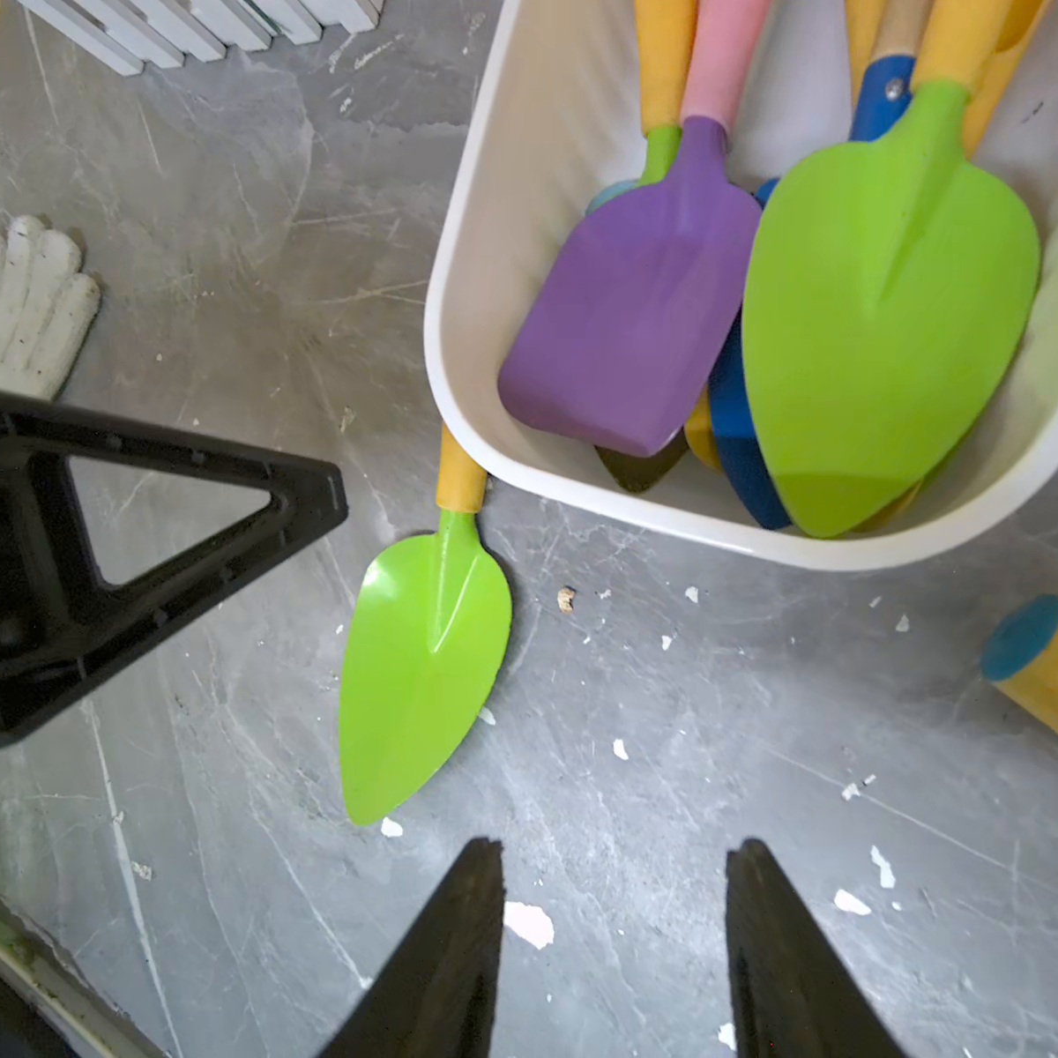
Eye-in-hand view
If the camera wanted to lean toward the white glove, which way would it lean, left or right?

Left

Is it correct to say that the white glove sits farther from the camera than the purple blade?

Yes

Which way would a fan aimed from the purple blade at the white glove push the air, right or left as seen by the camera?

Left

